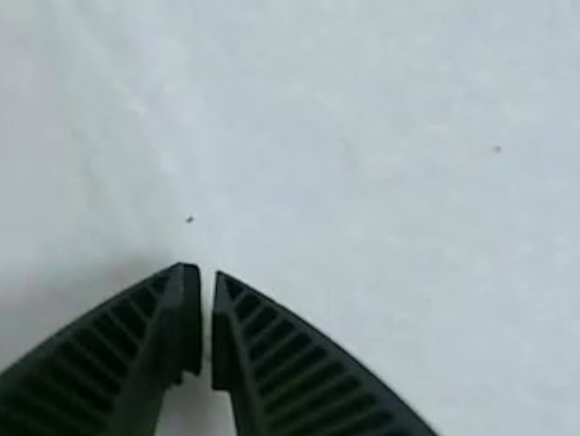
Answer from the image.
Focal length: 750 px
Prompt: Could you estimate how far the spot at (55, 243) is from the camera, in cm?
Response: 12.9

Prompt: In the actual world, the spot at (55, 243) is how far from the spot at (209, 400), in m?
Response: 0.038

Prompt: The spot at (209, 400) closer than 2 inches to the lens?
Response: no

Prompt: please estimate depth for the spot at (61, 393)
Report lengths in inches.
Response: 3.7

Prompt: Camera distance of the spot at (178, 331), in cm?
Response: 11.9

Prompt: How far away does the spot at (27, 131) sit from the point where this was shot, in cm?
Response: 13.0

